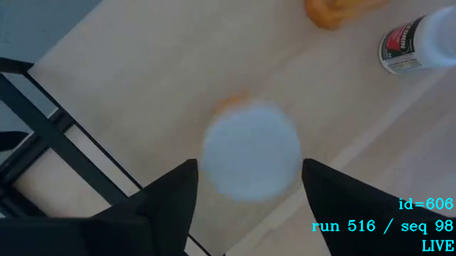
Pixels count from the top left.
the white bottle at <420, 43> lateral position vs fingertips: Right by 10.4 cm
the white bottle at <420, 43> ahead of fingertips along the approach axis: 5.0 cm
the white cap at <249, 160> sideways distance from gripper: Left by 0.3 cm
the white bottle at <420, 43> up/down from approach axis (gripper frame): Up by 5.8 cm
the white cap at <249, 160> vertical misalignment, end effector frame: Up by 1.4 cm
